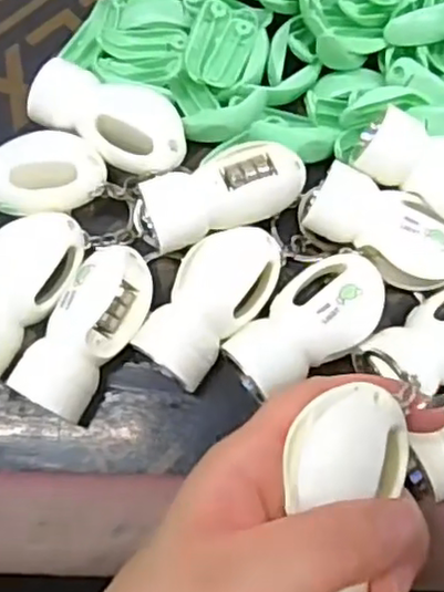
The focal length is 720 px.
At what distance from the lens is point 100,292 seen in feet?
0.86

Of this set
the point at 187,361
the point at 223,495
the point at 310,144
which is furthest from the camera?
the point at 310,144

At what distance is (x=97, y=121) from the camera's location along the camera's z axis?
284 mm

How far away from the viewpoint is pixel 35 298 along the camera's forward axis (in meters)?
0.27

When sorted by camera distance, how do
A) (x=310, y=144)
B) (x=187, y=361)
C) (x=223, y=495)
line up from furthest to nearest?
(x=310, y=144)
(x=187, y=361)
(x=223, y=495)

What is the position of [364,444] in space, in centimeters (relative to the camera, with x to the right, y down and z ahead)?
(4.1, 4.2, 21.6)

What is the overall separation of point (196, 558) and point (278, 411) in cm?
5.0

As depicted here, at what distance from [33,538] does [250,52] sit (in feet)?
0.70

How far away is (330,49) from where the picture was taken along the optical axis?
0.959 feet

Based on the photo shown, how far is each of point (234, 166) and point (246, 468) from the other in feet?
0.38

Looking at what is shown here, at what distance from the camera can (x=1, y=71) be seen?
12.56 inches

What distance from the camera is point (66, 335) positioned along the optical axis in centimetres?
26.1

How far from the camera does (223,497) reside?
8.63 inches

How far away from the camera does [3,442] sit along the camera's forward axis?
0.28m

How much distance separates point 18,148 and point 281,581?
7.31 inches

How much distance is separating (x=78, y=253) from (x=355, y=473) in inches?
5.25

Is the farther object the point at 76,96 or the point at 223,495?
the point at 76,96

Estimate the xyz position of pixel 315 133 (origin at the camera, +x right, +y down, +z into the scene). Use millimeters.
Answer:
(39, -69, 296)

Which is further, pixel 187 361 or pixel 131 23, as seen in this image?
pixel 131 23

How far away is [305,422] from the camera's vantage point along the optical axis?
22.8 cm

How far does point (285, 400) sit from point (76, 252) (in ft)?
0.34

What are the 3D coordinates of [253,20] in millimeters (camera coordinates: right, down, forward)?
(14, -125, 313)

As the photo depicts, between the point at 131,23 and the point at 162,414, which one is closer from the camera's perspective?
the point at 162,414
